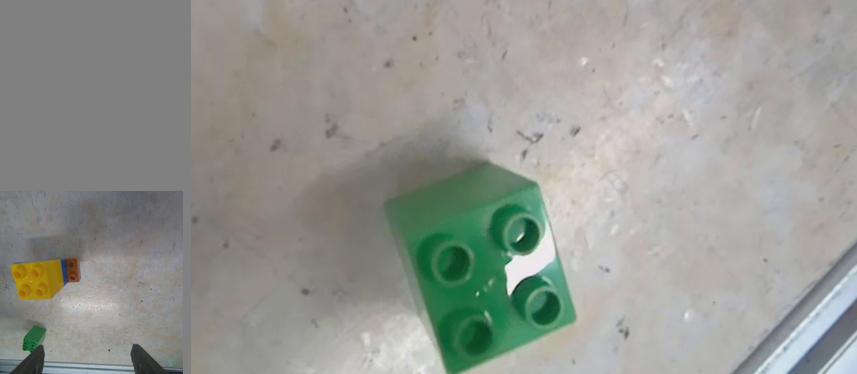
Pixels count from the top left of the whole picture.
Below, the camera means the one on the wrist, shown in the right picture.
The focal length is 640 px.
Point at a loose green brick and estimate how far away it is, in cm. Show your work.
Location: (480, 273)
Endpoints: (416, 289), (554, 237)
Span in pixels = √((554 - 416)² + (289 - 237)²) = 147 px
Actual span ≈ 3.1 cm
Distance = focal length × actual span / span in pixels = 640 × 3.1 / 147 = 13.5 cm
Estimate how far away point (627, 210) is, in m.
0.18
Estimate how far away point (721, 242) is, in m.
0.19
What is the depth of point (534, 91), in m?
0.17
